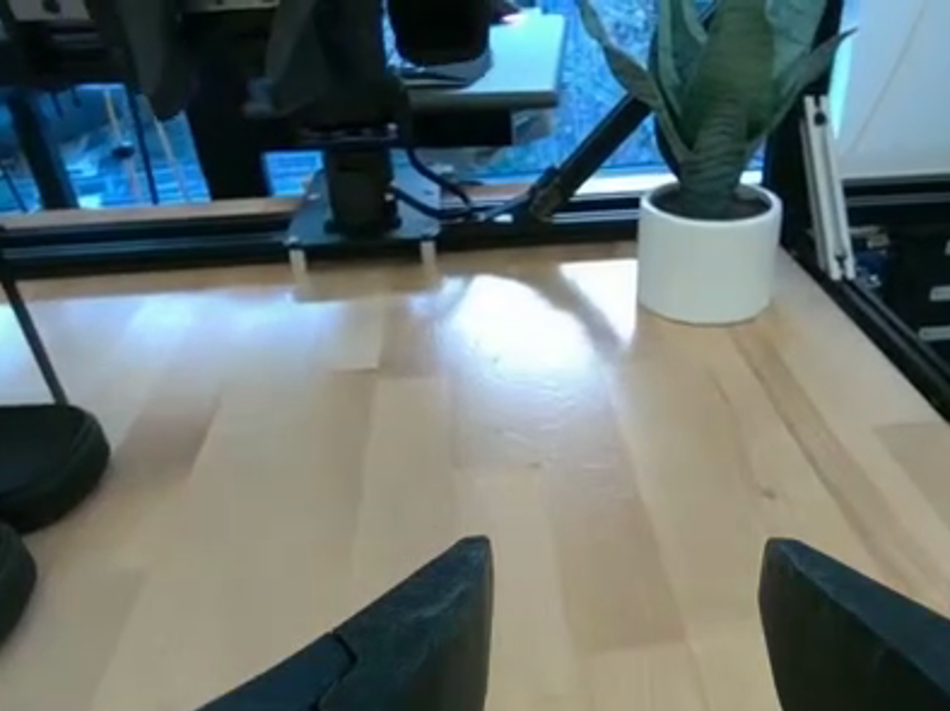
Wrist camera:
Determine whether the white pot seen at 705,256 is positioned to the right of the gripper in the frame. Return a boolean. True
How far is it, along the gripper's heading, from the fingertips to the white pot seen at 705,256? ~43.4 centimeters
